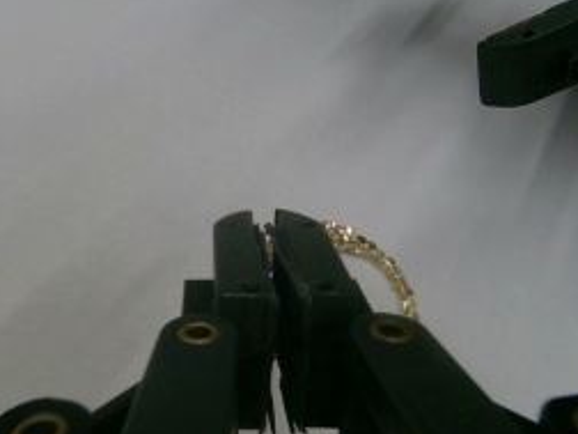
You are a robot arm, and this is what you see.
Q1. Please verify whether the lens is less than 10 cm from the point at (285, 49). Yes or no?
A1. no

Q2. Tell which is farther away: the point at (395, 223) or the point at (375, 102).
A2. the point at (375, 102)

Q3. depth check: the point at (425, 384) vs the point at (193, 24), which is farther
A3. the point at (193, 24)

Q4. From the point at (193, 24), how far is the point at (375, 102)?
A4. approx. 8.9 cm

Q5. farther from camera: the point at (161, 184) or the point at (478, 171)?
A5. the point at (478, 171)

